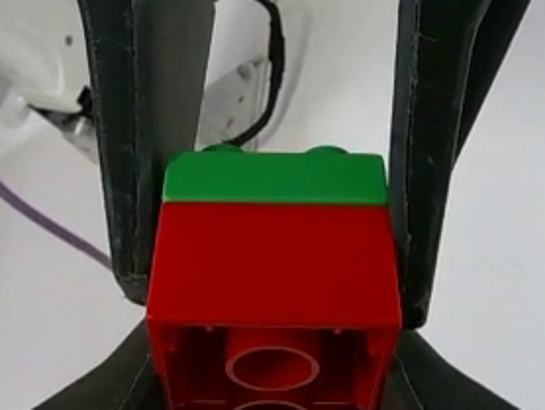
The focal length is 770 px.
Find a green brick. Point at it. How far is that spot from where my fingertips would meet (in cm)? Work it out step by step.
Where the fingertips would meet: pixel (272, 324), depth ≈ 14.9 cm
Green brick: pixel (222, 173), depth ≈ 11.0 cm
Ahead = object depth − fingertip depth = 11.0 − 14.9 = -3.9 cm
Right of the fingertips ≈ -0.6 cm
Down from the fingertips ≈ -2.7 cm
Straight-line distance = √(ahead² + right² + down²) = √((-3.9)² + (-0.6)² + (-2.7)²) = 4.8 cm
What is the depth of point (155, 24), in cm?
11.0
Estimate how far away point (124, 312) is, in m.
0.674
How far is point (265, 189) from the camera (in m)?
0.108
